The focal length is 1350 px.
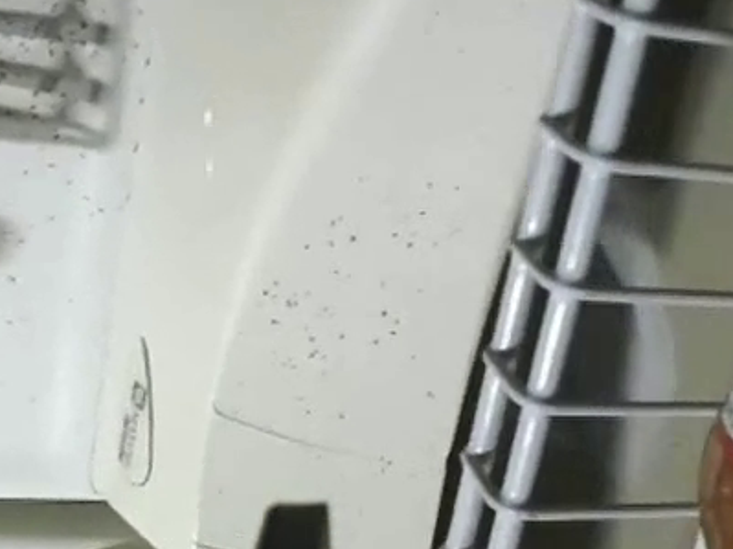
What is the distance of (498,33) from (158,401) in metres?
0.207

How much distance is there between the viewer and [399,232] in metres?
0.495

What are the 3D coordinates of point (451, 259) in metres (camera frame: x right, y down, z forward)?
(0.032, -0.005, 0.507)

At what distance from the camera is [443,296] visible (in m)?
0.517

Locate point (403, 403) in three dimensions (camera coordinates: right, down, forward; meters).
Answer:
(0.015, 0.052, 0.538)

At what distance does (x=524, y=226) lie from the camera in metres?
0.268

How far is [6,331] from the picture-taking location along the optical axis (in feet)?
1.833

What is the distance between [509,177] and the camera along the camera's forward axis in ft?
1.604

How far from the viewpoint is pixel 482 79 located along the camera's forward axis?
17.94 inches

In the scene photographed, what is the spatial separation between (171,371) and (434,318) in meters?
0.106

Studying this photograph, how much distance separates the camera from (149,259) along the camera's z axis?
1.766ft

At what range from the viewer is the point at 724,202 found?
10.03 inches

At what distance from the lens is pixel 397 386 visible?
0.535 metres

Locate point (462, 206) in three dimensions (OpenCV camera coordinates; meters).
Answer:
(0.035, -0.024, 0.493)
